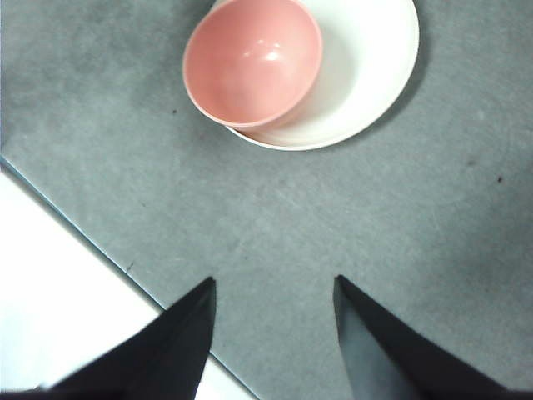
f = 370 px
**Question:** What lateral offset do the fingertips have to make up to be aligned with the bowl at pixel [252, 58]?
**Answer:** 0.020 m to the left

**Question:** In the direction the fingers point, how far is the bowl at pixel [252, 58] ahead of the jaws?
**Answer:** 0.281 m

**Question:** left or right of the gripper, the white plate at pixel [371, 35]?
**Answer:** Right

**Question:** remaining gripper advance to the white plate at pixel [371, 35]?
**Answer:** 0.267 m

